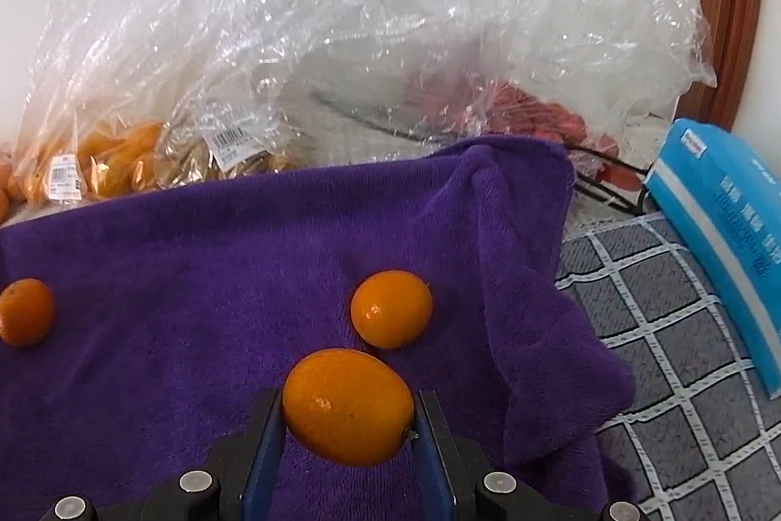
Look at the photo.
**Someone directly behind the camera, looking where it looks, wants to face the small oval orange at (23,314). Should they turn right or left?**
left

**As the camera sees it, on which side, left or right, is the small oval orange at (23,314) free to be touched without a sideways swipe also catching the oval orange fruit at (391,305)?**
left

